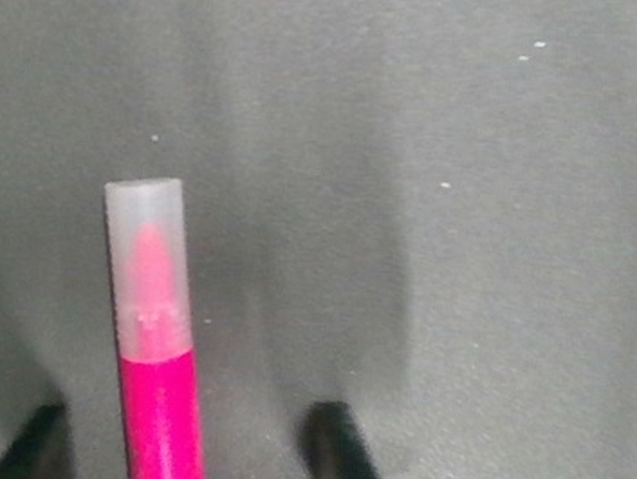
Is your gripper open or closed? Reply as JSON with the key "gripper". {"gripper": "open"}
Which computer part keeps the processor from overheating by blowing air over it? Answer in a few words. The cooling fan
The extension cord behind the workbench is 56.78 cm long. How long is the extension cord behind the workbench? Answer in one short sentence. The extension cord is 56.78 cm long.
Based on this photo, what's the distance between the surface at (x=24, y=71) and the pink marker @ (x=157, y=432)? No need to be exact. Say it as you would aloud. Eight centimetres
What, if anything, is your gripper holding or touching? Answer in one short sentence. The gripper isn't holding or touching anything.
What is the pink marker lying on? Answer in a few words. A dark grey surface
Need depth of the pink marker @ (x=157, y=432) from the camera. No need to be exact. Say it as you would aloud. Fourteen centimetres
